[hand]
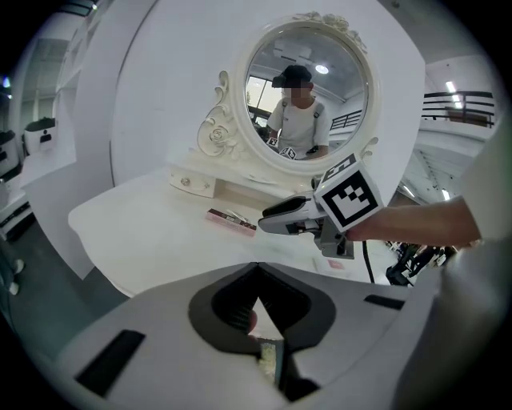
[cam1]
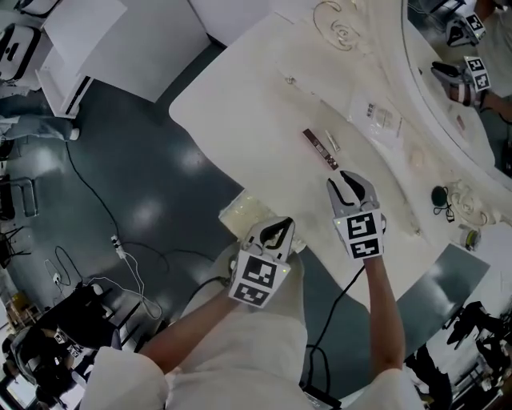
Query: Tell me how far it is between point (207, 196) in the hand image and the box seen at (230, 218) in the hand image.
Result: 13.7 centimeters
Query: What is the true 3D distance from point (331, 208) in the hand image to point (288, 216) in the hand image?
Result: 6.9 centimeters
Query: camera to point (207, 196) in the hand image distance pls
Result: 36.7 centimeters
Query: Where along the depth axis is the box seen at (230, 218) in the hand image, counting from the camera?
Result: 28.7 centimeters
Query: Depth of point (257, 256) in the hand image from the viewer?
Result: 24.0 centimeters
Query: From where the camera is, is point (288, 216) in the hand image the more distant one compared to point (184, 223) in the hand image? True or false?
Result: false
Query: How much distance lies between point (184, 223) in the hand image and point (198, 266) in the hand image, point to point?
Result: 11.5 centimeters
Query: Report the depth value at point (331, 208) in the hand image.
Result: 12.9 centimeters
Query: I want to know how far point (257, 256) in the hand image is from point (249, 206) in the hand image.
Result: 20.0 centimeters
